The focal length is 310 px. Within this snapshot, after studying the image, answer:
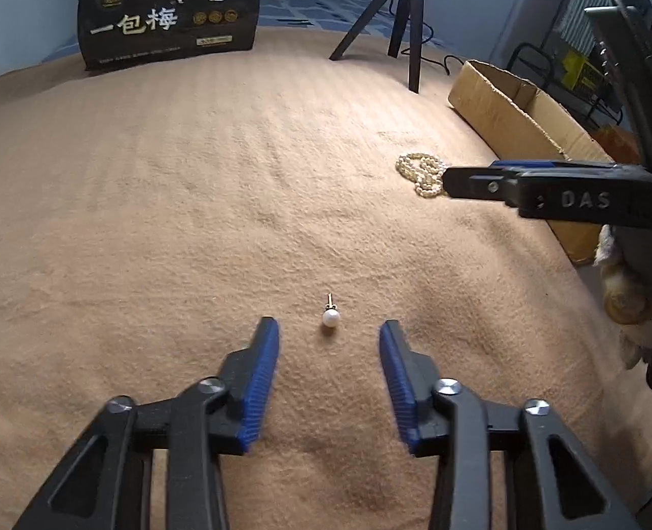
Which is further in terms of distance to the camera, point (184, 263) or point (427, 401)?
point (184, 263)

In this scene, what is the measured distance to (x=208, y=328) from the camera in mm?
136

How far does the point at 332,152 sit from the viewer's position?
0.733 ft

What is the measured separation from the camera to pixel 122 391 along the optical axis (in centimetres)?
11.0

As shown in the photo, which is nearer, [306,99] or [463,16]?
[306,99]

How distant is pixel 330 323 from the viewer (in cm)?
14.7

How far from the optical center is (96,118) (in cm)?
20.6

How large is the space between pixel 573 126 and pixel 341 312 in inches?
16.27

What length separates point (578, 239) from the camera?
0.20 metres

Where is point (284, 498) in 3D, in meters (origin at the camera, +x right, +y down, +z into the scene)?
(-0.017, 0.097, 0.101)

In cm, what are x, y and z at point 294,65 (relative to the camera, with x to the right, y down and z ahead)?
(-3.8, -23.5, 31.5)

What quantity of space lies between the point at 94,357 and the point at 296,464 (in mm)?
104

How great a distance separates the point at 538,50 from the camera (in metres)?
1.17

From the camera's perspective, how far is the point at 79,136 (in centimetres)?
19.0

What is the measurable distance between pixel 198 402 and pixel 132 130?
233 mm

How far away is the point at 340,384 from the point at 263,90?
0.27m

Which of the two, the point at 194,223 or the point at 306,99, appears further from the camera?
the point at 306,99
